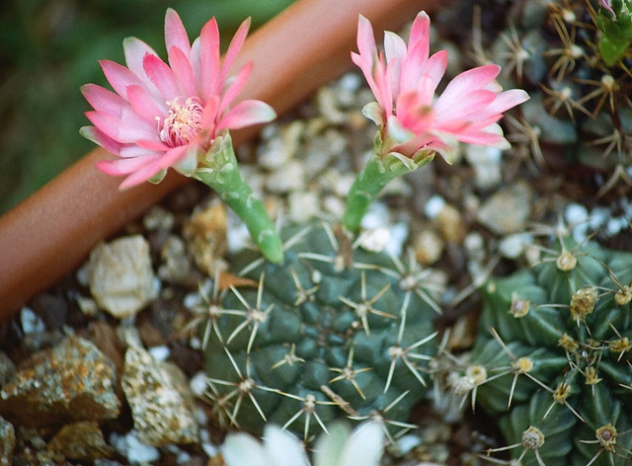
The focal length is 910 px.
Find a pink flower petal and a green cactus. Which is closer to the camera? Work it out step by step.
Pink flower petal: at (209, 58), depth ~ 19.5 cm
Green cactus: at (319, 337), depth ~ 22.4 cm
Comparison: 19.5 < 22.4
Closer: pink flower petal
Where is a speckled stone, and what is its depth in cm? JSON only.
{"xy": [158, 400], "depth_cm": 23.6}
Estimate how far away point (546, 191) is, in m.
0.27
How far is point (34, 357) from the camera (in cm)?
24.0
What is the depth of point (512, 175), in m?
0.27
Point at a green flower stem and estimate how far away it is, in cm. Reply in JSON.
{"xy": [239, 196], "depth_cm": 21.0}
